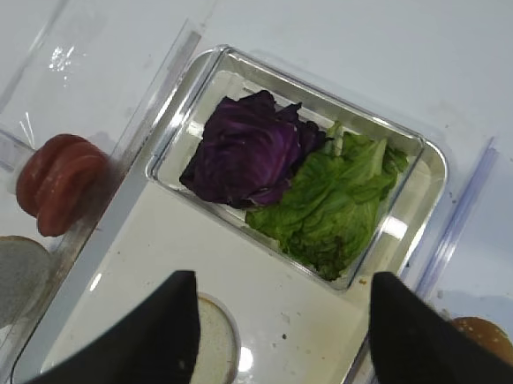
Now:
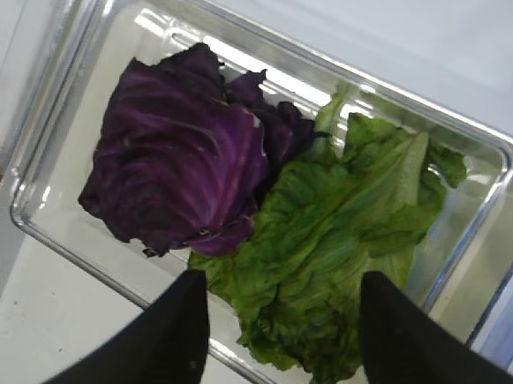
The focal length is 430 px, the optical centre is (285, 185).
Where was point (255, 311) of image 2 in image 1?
[290, 233]
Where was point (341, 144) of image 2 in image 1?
[340, 147]
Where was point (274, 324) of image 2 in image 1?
[301, 240]
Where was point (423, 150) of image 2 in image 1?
[384, 147]
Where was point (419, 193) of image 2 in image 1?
[382, 170]
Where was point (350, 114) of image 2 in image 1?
[345, 132]
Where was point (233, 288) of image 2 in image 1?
[278, 219]
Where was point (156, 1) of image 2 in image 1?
[234, 70]
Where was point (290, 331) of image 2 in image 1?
[310, 244]
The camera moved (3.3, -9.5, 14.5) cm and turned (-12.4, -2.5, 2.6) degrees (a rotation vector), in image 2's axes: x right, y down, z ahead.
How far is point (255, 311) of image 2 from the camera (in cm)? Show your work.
Match in image 1: (290, 233)
Lens distortion: small
Without the rotation = (290, 233) rotated by (12.4, 2.5, -2.6) degrees = (309, 139)
Parallax in y = 139 - 311 = -172 px
Pixels from centre = 139 - 185 = -46 px
Depth = (focal length · move down - pixels from centre · move ahead) / parallax = (430 · (-9.5) - (-46) · 14.5) / (-172) = (-4085 - (-667)) / (-172) = -3418 / (-172) = 19.9 cm
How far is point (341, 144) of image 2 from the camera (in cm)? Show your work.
Match in image 1: (340, 147)
Lens distortion: small
Without the rotation = (340, 147) rotated by (12.4, 2.5, -2.6) degrees = (358, 46)
Parallax in y = 46 - 144 = -98 px
Pixels from centre = 46 - 185 = -139 px
Depth = (focal length · move down - pixels from centre · move ahead) / parallax = (430 · (-9.5) - (-139) · 14.5) / (-98) = (-4085 - (-2015.5)) / (-98) = -2069.5 / (-98) = 21.1 cm
